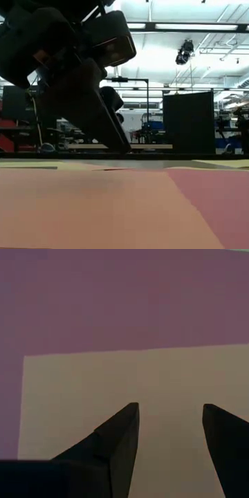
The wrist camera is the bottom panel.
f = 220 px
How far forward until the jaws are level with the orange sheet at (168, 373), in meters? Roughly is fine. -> Measured along the approach axis, the fingertips are short of the orange sheet at (168, 373) by 0.04 m.
